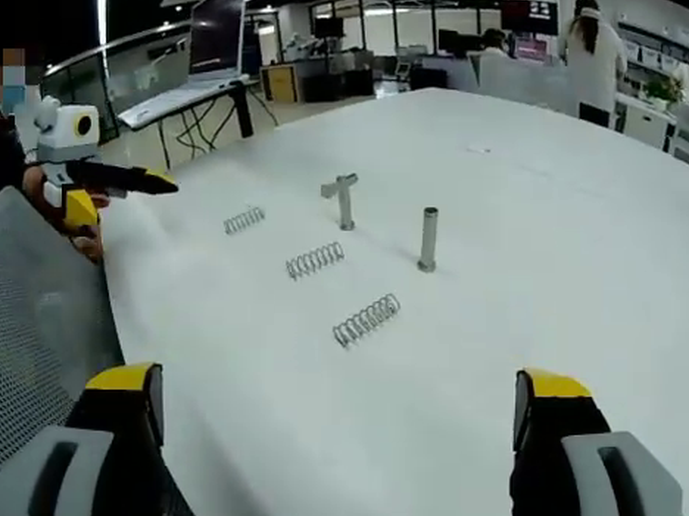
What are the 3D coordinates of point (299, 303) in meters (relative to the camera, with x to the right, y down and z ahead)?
(-0.037, 0.038, 0.253)

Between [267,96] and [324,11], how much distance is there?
6.828 ft

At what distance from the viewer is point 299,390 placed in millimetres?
191

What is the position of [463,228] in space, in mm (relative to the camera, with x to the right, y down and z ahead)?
(127, -30, 315)

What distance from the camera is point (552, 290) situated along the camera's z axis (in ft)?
0.759

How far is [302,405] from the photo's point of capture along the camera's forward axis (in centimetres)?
18.2

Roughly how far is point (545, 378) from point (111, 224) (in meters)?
0.560

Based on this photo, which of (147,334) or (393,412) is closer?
(393,412)

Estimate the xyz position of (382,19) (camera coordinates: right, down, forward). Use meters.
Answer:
(0.714, -4.180, 4.308)

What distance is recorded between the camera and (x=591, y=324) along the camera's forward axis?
195 millimetres

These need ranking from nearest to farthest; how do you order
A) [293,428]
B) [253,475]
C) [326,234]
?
[253,475]
[293,428]
[326,234]

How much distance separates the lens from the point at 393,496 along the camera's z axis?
0.428 feet

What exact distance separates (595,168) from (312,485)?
63.8 centimetres

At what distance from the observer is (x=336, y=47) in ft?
13.911

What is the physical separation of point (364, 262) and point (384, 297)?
4.9 cm

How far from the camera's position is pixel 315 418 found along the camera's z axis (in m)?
0.174

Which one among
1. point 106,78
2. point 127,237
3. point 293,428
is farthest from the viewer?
point 106,78

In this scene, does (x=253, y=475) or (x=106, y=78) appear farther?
(x=106, y=78)

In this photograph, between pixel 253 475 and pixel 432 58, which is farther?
pixel 432 58

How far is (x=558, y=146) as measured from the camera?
51.4cm

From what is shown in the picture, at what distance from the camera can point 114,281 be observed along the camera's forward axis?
0.291m

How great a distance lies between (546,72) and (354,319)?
139.3cm

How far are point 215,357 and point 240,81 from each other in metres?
0.542
